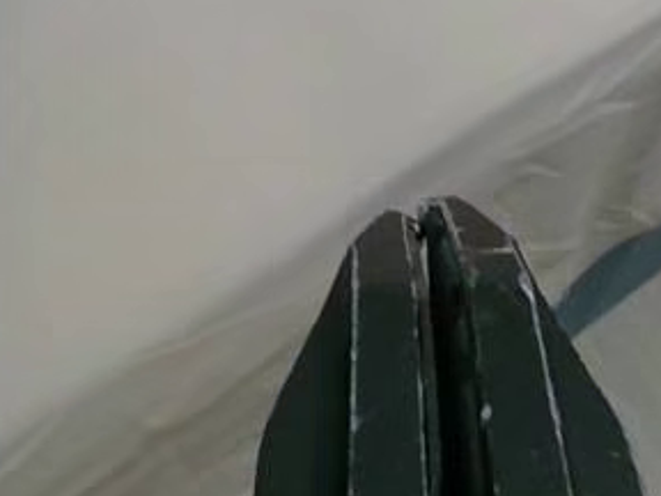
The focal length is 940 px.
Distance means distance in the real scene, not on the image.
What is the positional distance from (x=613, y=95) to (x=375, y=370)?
59.4cm

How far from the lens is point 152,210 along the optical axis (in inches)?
21.13

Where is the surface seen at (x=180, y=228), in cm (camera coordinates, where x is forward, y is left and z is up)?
(53.3, 8.4, 1.2)

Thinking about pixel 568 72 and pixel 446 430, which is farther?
pixel 568 72

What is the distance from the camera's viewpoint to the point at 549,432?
7.4cm

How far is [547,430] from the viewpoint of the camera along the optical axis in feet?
0.244

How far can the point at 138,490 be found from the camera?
0.543 metres

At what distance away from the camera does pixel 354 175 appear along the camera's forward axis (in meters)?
0.562

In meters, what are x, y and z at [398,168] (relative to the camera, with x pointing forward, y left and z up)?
(0.567, -0.041, 0.048)

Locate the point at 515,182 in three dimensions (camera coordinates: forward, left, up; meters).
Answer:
(0.609, -0.121, 0.043)

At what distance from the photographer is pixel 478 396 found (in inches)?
3.03

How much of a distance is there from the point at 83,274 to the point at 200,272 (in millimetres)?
62

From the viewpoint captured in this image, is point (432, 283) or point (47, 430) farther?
point (47, 430)

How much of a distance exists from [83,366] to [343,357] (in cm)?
42.8

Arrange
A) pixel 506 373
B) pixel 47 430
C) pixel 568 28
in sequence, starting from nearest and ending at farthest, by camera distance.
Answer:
pixel 506 373 < pixel 47 430 < pixel 568 28

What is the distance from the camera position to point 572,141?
0.621 meters

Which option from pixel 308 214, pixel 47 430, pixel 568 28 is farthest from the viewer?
pixel 568 28

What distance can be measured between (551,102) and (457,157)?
83 millimetres

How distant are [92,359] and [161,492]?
0.112 metres

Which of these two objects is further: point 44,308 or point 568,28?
point 568,28

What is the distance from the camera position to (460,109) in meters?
0.595

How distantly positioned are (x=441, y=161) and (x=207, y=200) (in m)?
0.145

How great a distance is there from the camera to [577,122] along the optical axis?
24.32 inches
